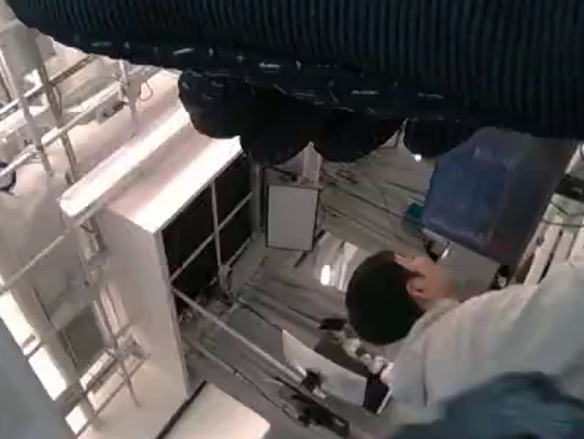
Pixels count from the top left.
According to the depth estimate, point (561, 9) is 0.069m from the camera.
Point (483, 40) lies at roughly 0.074m from the camera.
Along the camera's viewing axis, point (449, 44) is 0.076m out.
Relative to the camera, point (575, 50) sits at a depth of 0.070m.
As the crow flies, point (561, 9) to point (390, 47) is 0.021m.
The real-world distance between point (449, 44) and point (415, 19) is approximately 0.005m.
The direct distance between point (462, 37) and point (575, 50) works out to 0.013m.
